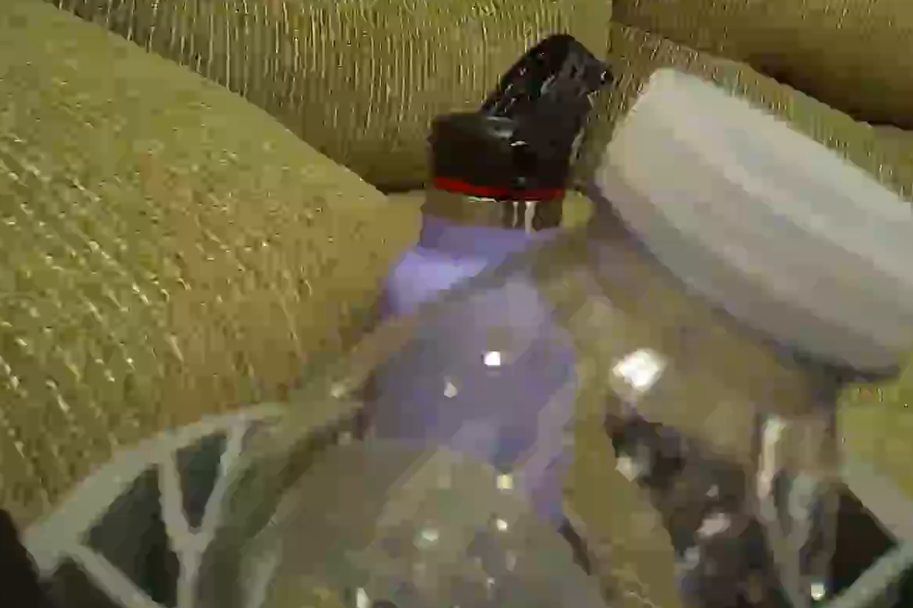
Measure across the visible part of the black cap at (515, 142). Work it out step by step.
Physical size ~ 6.1 cm
Endpoints: (453, 190), (608, 72)
Size in the image = sqrt((608 - 453)**2 + (190 - 72)**2) = 195 px
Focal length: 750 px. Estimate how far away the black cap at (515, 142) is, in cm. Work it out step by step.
Distance = focal length * physical size / size in the image = 750 * 6.1 / 195 = 23.5 cm
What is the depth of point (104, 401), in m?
0.196
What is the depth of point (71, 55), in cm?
33.4
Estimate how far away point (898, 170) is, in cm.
88.4
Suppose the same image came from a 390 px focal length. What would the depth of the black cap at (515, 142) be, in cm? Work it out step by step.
Distance = focal length * physical size / size in the image = 390 * 6.1 / 195 = 12.2 cm
